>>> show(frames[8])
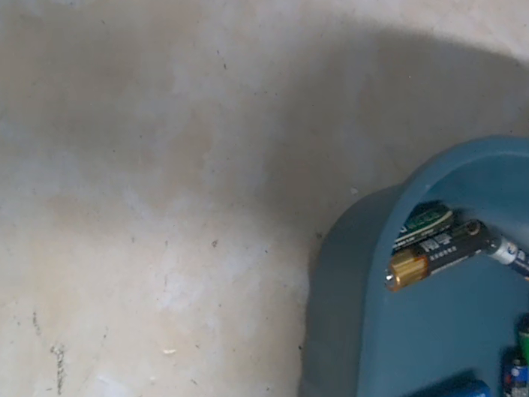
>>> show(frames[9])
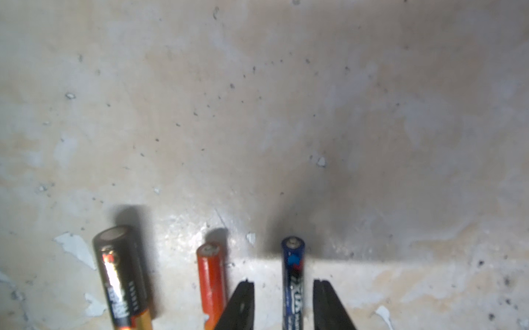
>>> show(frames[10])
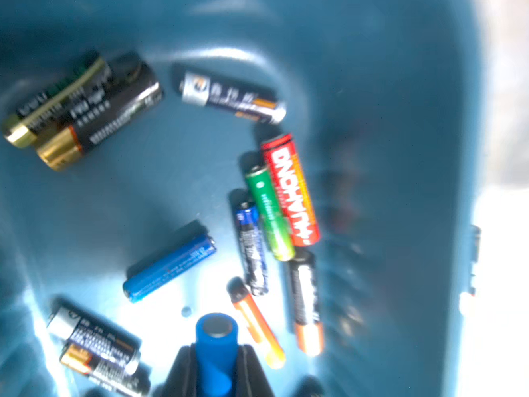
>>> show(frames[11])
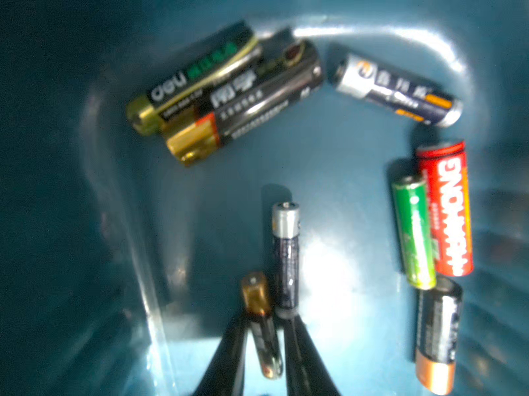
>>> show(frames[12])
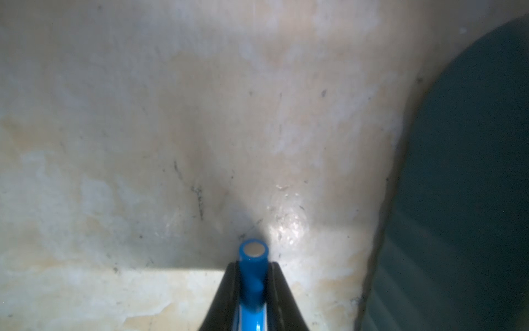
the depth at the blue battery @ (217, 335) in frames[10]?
80 millimeters
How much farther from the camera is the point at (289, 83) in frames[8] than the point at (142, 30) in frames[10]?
119 millimeters
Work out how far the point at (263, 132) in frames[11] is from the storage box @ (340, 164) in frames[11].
30 millimeters
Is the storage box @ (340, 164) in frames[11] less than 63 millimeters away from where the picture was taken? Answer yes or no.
no
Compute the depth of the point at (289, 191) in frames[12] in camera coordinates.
90 millimeters
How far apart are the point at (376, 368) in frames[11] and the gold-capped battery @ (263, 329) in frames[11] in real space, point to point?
64 millimeters
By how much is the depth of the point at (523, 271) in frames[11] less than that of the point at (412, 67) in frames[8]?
158 millimeters
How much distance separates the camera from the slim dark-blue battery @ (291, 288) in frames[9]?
103 millimeters
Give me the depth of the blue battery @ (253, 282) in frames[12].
82 millimeters
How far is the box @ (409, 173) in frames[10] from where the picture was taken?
88 millimeters
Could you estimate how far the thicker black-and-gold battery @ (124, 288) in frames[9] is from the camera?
102 millimeters
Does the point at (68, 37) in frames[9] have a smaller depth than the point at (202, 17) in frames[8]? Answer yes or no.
yes
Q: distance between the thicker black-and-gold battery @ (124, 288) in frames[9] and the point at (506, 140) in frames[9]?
160 millimeters
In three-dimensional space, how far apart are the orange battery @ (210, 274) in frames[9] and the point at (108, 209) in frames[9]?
51 millimeters
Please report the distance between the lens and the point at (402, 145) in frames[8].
223 millimeters
